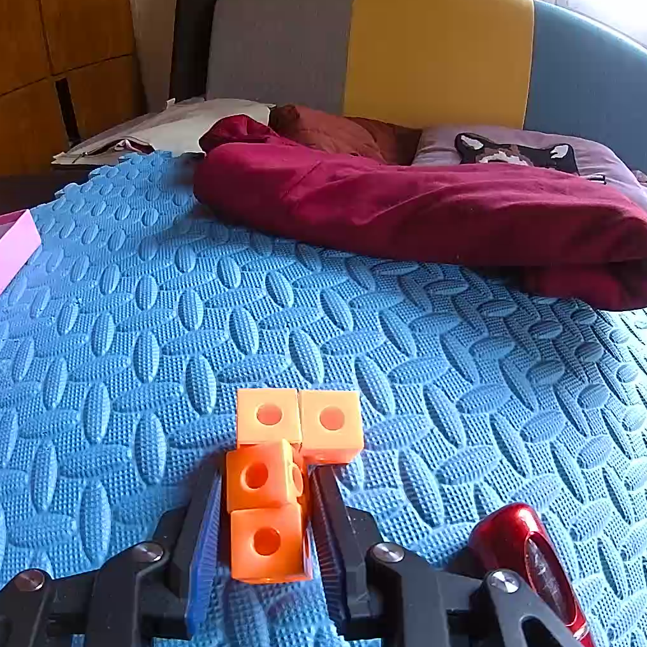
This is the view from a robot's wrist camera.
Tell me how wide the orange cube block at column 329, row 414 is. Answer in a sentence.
The width across the orange cube block at column 329, row 414 works out to 2 centimeters.

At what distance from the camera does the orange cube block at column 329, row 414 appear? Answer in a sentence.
The orange cube block at column 329, row 414 appears at a camera distance of 12 centimeters.

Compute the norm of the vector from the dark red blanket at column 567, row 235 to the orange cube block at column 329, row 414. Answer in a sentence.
Measured point to point, the dark red blanket at column 567, row 235 and the orange cube block at column 329, row 414 are 17 centimeters apart.

